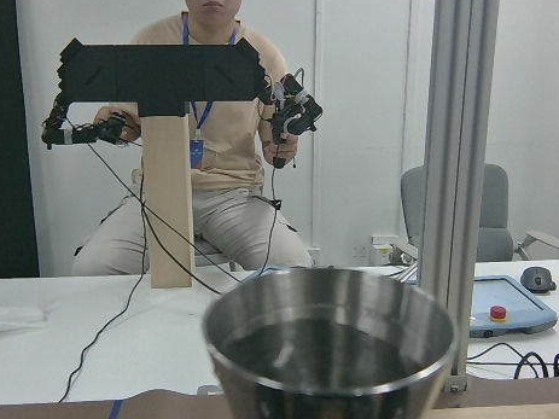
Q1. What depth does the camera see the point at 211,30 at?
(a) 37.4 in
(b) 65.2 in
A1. (b) 65.2 in

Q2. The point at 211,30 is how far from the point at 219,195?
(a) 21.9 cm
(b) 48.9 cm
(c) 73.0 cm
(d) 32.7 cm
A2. (b) 48.9 cm

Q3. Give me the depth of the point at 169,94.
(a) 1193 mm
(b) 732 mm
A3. (a) 1193 mm

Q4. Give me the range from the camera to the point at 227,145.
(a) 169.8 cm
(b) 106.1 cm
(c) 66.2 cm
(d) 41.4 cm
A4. (a) 169.8 cm

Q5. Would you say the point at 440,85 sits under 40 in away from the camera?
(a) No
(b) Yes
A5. (b) Yes

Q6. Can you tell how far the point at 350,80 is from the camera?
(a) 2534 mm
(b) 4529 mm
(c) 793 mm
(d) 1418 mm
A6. (a) 2534 mm

